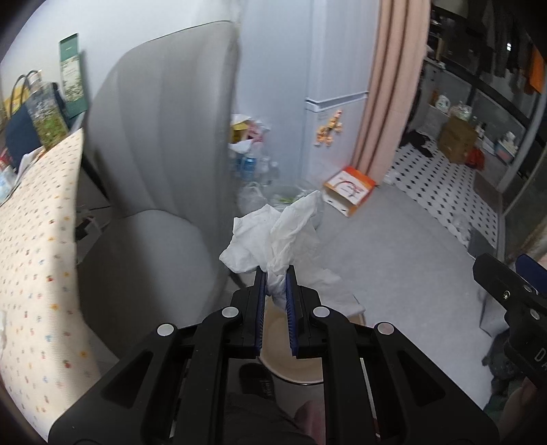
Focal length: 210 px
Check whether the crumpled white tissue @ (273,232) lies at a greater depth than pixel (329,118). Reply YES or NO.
NO.
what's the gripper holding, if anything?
a crumpled white tissue
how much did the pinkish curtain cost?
can't tell from the photo
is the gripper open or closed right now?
mostly closed, pinching something
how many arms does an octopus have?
eight
